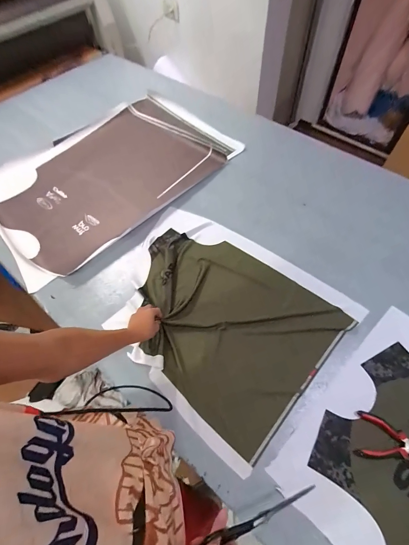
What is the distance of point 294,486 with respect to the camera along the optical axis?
0.538 metres

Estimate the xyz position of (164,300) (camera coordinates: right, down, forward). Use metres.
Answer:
(-0.117, 0.088, 0.784)

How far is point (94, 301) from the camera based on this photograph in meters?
0.847

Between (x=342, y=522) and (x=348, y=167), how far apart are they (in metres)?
1.151

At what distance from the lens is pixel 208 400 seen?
0.650 m

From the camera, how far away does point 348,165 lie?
1.090 m

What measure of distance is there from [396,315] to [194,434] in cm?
66.1

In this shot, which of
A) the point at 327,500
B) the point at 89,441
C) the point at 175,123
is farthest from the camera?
the point at 175,123

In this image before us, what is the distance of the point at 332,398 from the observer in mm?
633

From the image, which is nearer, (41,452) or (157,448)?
(41,452)

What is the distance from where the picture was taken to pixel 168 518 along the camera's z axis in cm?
38.8

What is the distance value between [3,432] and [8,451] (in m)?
0.016

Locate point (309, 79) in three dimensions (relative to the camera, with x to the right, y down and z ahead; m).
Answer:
(0.866, -1.566, 2.296)

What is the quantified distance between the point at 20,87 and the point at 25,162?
4.553ft

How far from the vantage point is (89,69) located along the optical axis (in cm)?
213.2

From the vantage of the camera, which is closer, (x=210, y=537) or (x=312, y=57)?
(x=210, y=537)

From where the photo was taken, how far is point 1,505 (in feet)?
0.580

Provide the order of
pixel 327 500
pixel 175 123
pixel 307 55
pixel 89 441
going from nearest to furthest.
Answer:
pixel 89 441 < pixel 327 500 < pixel 175 123 < pixel 307 55

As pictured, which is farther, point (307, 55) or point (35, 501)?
point (307, 55)

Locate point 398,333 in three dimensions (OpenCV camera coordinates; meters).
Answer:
(0.554, 0.176, 0.721)

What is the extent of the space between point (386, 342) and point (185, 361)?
561 millimetres

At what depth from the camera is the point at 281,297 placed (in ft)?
2.606

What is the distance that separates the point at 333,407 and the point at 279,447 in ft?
0.557
